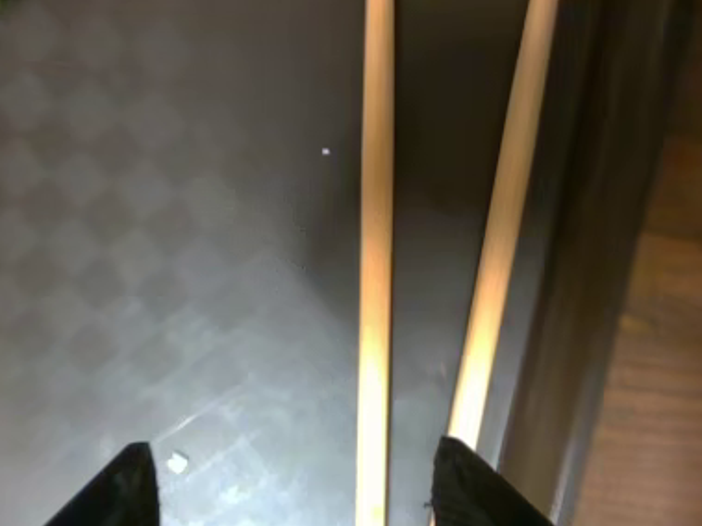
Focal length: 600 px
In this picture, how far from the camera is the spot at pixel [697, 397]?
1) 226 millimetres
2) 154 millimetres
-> 2
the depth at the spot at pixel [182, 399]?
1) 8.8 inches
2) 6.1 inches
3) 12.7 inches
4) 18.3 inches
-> 2
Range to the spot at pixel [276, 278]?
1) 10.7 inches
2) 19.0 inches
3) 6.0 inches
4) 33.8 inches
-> 3
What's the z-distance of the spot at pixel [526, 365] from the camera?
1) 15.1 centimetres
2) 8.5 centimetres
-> 1
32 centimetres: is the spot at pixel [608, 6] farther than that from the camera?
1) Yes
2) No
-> 2
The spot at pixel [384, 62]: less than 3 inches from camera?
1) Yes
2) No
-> 2
